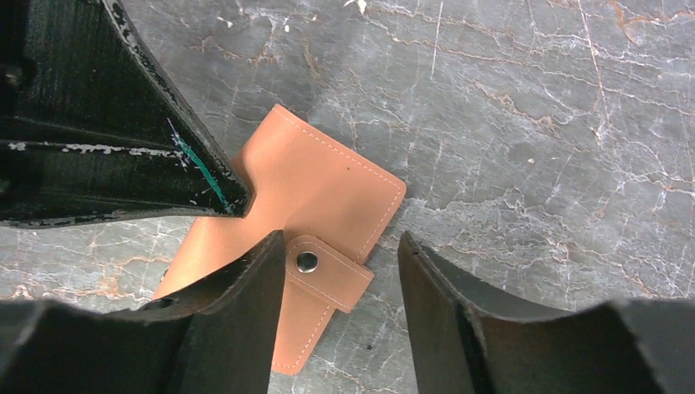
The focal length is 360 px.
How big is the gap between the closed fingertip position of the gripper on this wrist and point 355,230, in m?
0.009

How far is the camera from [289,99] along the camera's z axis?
0.19 meters

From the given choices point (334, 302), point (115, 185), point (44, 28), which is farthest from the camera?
point (334, 302)

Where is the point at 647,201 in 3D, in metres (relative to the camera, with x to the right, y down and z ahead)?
(0.156, 0.002, 0.181)

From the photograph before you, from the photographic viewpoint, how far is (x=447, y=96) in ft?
0.61

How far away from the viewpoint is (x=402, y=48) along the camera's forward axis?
0.19 metres

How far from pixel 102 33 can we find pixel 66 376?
0.297 feet

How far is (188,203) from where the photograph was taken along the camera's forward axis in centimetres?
13.0

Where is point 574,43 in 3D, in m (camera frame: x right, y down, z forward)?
(0.122, -0.082, 0.188)

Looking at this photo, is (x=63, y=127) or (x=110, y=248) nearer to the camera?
(x=63, y=127)

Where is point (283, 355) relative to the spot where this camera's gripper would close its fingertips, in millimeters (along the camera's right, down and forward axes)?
(-26, 53, 8)

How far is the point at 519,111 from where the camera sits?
18.5 cm

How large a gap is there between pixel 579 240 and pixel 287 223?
0.15 meters

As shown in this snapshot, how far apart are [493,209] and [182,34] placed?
0.19 m

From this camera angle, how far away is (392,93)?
186mm

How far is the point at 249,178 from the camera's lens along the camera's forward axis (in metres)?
0.14

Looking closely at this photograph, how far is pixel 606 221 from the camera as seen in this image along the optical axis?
0.593 ft

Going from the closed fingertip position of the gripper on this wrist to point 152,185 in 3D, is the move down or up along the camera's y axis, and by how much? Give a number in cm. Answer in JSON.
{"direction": "up", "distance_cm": 2.1}

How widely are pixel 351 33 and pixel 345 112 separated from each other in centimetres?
4.4

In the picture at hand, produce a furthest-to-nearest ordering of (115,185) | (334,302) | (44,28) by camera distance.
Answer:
1. (334,302)
2. (115,185)
3. (44,28)

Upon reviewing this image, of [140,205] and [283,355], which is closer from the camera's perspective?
[140,205]

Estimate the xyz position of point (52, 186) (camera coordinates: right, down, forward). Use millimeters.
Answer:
(-84, -3, 100)

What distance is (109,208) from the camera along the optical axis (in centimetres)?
11.1

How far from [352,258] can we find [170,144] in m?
0.09

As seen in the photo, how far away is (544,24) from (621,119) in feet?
0.21

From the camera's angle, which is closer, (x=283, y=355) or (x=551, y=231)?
(x=283, y=355)

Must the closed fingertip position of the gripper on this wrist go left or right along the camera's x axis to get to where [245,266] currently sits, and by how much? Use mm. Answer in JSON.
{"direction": "left", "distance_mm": 27}
